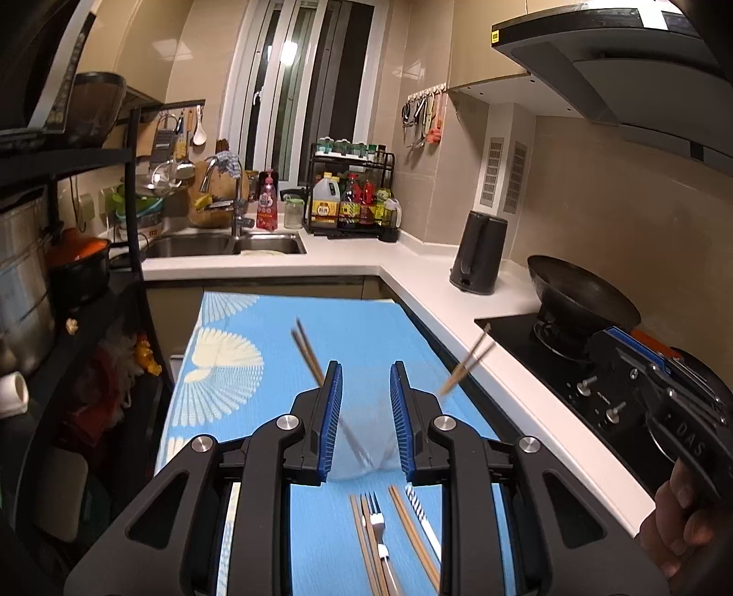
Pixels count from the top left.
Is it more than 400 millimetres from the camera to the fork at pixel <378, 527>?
no
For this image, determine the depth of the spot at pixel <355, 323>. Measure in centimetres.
That's 66.8 centimetres.
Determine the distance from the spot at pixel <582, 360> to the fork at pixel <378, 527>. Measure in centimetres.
59.1 centimetres
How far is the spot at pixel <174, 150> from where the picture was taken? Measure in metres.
It's roughly 0.958 metres from the lens.
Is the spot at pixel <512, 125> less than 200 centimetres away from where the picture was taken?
yes
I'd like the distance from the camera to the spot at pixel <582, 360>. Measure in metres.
The depth is 0.525 metres.
